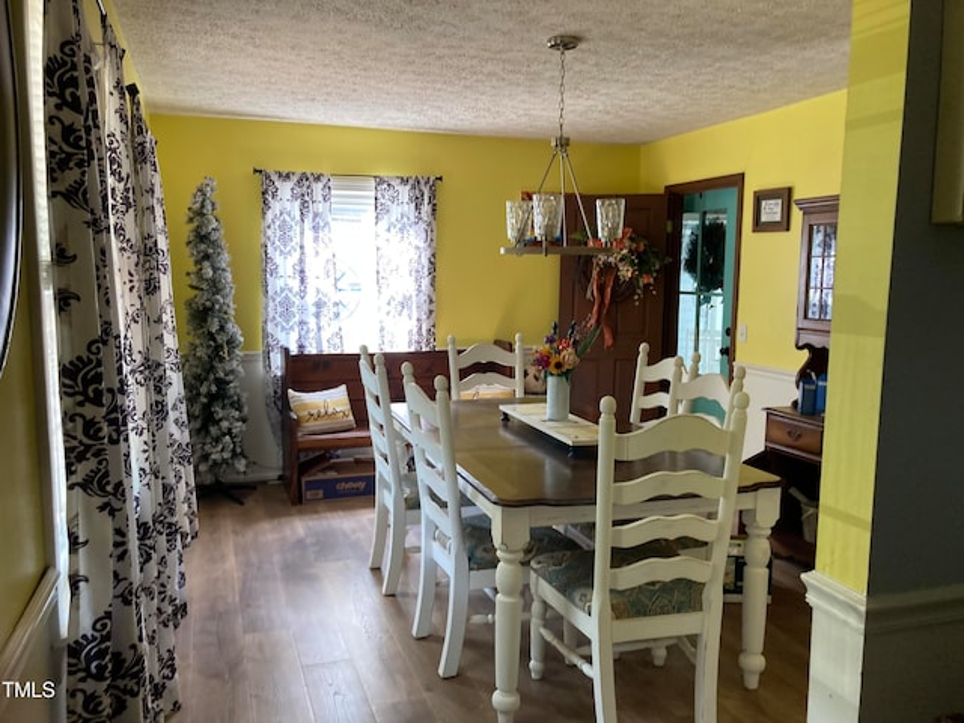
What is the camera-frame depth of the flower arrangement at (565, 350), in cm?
321.1
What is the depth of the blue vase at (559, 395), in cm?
328.0
